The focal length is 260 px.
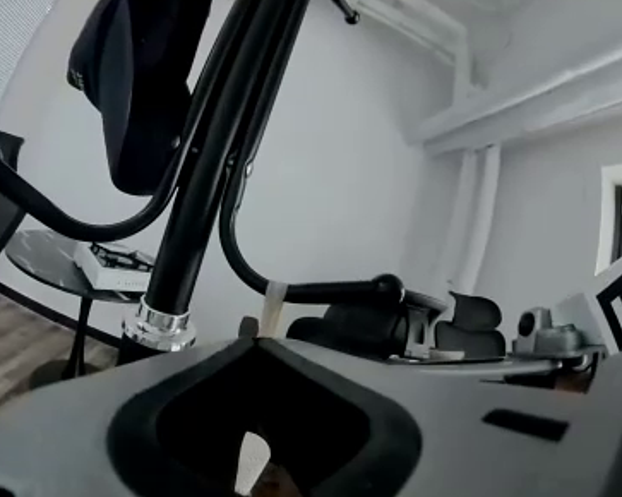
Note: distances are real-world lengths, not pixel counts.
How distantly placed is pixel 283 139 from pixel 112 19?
1.553 meters

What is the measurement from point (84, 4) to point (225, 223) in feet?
7.819

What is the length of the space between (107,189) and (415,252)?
215.1 centimetres

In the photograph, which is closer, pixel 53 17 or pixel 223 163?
pixel 223 163

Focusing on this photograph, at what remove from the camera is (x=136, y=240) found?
4.416 ft

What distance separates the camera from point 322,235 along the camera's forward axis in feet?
5.585

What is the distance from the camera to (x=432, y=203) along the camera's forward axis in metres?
1.948

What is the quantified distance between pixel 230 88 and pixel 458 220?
1812mm

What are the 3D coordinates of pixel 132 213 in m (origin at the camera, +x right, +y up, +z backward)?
(-1.056, 0.190, -1.299)

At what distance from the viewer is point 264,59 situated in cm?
15.5

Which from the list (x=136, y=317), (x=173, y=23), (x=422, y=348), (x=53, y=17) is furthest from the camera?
(x=53, y=17)

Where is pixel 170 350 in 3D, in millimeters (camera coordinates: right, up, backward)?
(-89, -70, -151)

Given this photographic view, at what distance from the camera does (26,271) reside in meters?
0.503

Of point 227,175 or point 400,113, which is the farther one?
point 400,113

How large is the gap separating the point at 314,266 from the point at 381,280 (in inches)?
60.97

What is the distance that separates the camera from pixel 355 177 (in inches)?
68.12

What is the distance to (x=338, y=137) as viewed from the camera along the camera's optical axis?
1667 mm

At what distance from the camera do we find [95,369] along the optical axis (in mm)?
1114

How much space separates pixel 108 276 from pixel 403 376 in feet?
2.805

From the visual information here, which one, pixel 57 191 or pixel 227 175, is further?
pixel 57 191

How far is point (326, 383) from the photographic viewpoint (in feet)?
0.261

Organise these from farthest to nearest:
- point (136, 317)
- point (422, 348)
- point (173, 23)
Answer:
1. point (422, 348)
2. point (173, 23)
3. point (136, 317)

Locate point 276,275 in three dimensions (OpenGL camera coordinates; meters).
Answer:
(-0.213, -0.171, -1.640)
